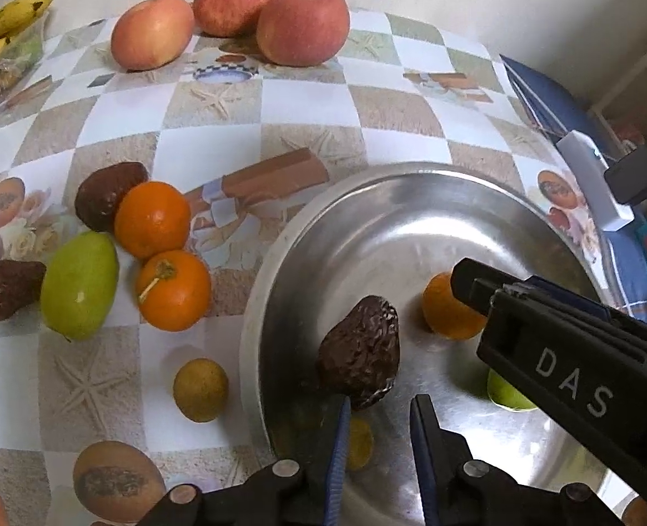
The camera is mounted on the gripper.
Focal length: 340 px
Is the surface at column 583, row 137 out past 9 inches from the camera?
a: Yes
b: No
a
Is the surface at column 134, row 452 out past 3 inches from the camera?
a: No
b: Yes
b
Is the surface at column 280, row 374 out past 10 inches from the camera?
a: No
b: Yes
a
Is the surface at column 435, row 316 out past 10 inches from the camera?
a: Yes
b: No
b
Is the surface at column 350, row 65 out past 20 inches from the camera?
a: Yes
b: No
b
Is the surface at column 403, row 399 out past 8 inches from the camera?
a: No
b: Yes
a
